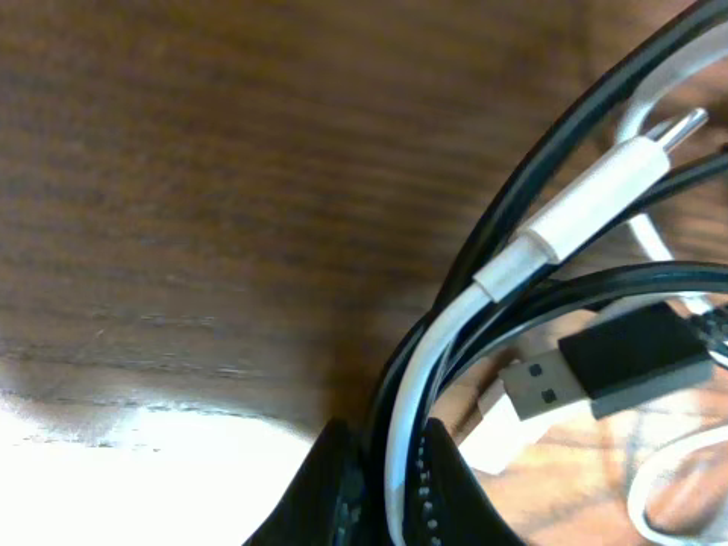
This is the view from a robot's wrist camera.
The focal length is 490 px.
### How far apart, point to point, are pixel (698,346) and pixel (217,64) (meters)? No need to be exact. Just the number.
0.09

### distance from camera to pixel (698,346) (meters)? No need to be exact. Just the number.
0.09

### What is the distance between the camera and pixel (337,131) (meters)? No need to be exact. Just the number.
0.07

